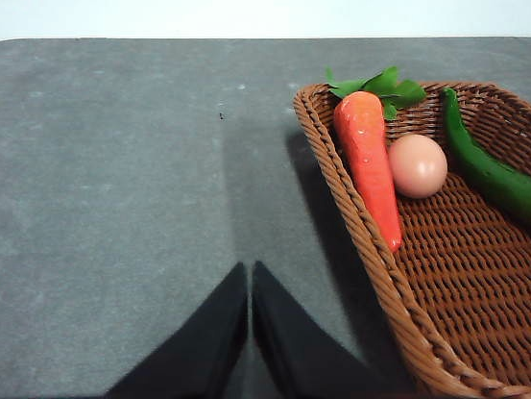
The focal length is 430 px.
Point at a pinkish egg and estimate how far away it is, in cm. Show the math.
Location: (418, 165)
Edges: (412, 135), (426, 197)
Size in pixels = √((426 - 412)² + (197 - 135)²) = 64 px
Actual size ≈ 4.9 cm
Depth = focal length × actual size / size in pixels = 430 × 4.9 / 64 = 32.9 cm
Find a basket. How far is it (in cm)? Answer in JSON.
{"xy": [473, 265], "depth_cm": 27.7}
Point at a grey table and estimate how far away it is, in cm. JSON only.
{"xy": [81, 187], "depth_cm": 35.7}
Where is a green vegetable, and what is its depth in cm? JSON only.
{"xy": [493, 173], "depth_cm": 32.7}
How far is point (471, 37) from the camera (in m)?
0.76
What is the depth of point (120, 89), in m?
0.53
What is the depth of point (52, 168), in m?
0.38
